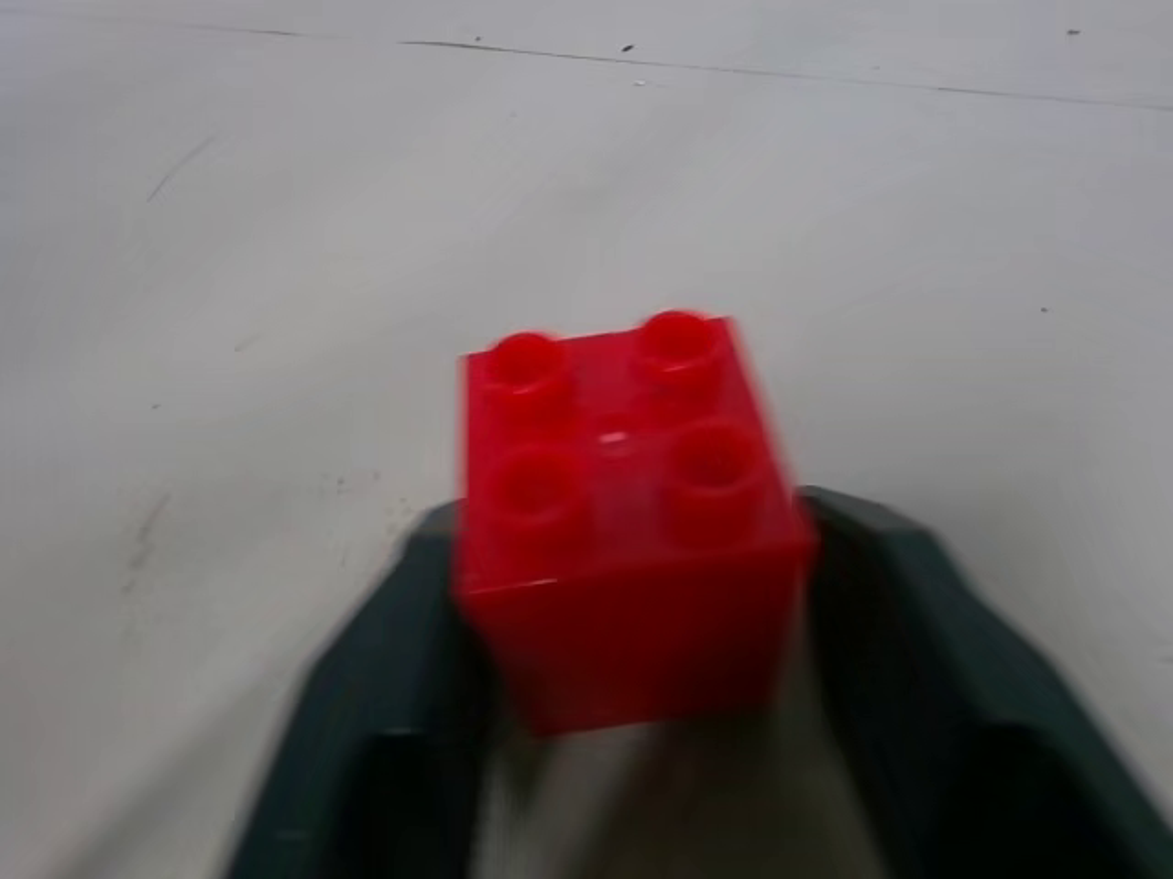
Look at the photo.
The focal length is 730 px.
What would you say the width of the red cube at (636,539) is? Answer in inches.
1.3in
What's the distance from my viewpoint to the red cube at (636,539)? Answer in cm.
6.7cm
